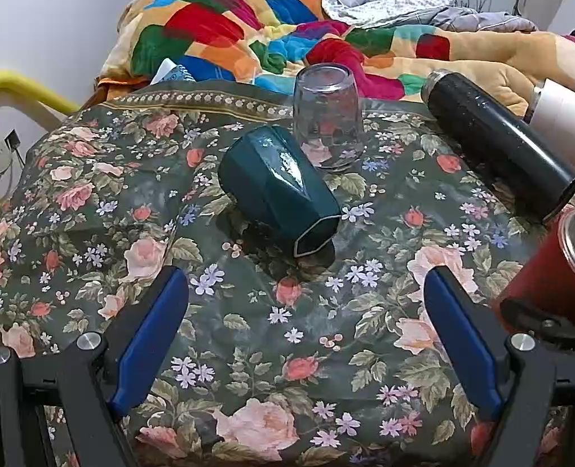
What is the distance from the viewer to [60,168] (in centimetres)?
37.9

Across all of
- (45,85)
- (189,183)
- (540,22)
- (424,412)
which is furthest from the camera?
(540,22)

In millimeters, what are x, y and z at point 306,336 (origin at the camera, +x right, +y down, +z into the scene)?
(12, 69, 225)

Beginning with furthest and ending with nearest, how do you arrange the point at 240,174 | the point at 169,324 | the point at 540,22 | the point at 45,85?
the point at 540,22 → the point at 45,85 → the point at 240,174 → the point at 169,324

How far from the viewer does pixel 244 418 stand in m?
0.19

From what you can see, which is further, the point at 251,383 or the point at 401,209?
the point at 401,209

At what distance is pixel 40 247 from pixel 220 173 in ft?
0.76

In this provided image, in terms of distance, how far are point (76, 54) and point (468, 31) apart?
157.0cm

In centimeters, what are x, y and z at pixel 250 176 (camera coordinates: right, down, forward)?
(-2.7, -4.0, 24.2)

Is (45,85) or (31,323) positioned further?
(45,85)

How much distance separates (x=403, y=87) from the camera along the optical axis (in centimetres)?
60.0

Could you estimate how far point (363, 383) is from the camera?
20.0 cm

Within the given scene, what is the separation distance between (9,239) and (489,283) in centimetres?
48.9

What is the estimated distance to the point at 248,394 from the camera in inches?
7.86

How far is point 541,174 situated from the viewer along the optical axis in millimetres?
238

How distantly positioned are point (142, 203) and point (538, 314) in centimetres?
34.4

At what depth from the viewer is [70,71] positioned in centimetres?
120.5

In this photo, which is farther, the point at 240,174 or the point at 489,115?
the point at 489,115

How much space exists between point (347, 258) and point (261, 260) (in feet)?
0.21

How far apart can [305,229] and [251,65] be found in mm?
497

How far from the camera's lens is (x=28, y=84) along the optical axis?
0.90 m

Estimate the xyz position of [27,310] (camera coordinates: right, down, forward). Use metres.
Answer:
(-0.255, 0.087, 0.265)

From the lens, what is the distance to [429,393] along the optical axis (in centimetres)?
19.2
